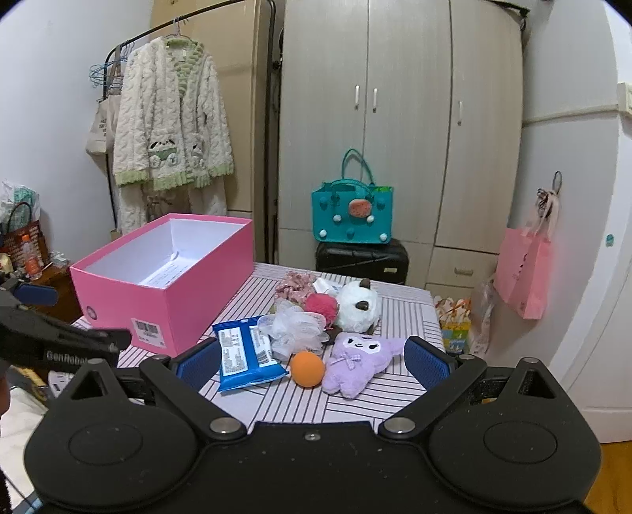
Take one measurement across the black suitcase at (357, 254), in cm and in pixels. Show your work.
Actual size ≈ 35.2 cm
Edges: (316, 248), (408, 263)
Size in the image = sqrt((408 - 316)^2 + (263 - 248)^2) = 93 px
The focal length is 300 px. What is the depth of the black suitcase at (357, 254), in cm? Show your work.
Distance = focal length * actual size / size in the image = 300 * 35.2 / 93 = 113.5 cm
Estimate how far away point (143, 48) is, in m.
0.715
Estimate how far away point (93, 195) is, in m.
1.247
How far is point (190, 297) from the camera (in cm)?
36.5
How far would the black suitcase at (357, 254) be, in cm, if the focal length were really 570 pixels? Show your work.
Distance = focal length * actual size / size in the image = 570 * 35.2 / 93 = 215.7 cm
